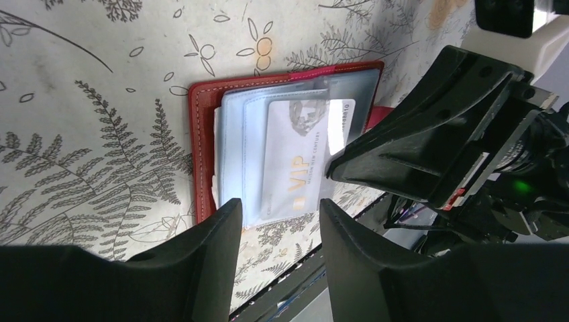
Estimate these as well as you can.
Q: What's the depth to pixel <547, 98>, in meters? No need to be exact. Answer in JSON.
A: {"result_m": 0.16}
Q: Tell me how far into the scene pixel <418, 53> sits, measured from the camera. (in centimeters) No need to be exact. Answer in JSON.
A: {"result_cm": 26}
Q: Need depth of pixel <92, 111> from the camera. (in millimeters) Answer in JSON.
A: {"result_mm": 106}
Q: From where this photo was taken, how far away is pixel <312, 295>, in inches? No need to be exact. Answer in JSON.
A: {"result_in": 16}
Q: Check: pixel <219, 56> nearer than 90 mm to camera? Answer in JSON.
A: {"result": false}
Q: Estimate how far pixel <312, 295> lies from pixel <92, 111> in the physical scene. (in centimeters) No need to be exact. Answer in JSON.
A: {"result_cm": 37}
